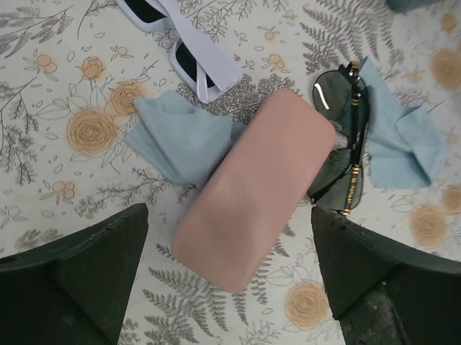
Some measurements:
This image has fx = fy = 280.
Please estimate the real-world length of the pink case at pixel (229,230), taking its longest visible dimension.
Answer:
16.1cm
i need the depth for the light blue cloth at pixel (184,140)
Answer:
22.9cm
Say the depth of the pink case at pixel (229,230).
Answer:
21.1cm
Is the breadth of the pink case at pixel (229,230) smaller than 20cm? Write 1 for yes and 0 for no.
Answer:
1
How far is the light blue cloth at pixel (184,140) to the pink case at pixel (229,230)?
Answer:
8.1cm
